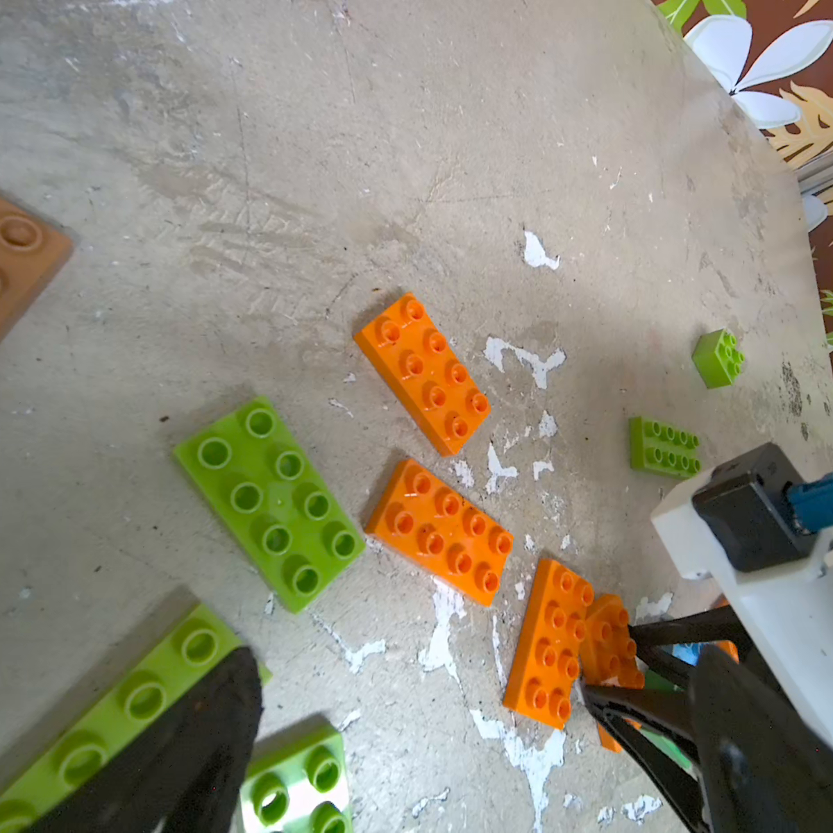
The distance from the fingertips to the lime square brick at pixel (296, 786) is 9.7 centimeters.
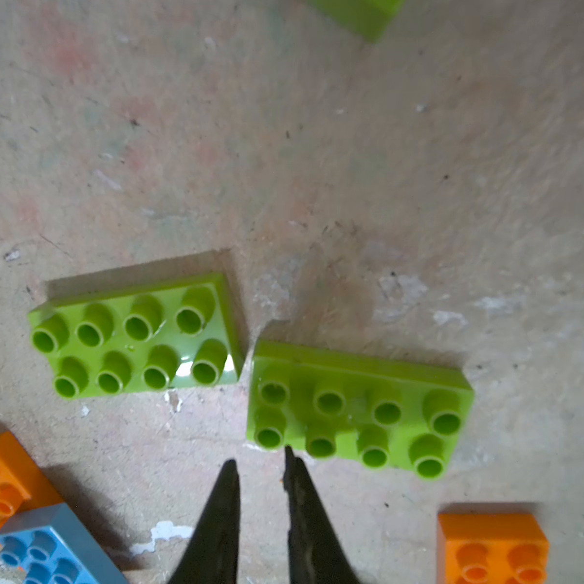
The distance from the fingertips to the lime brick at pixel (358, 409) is 3.4 centimeters.
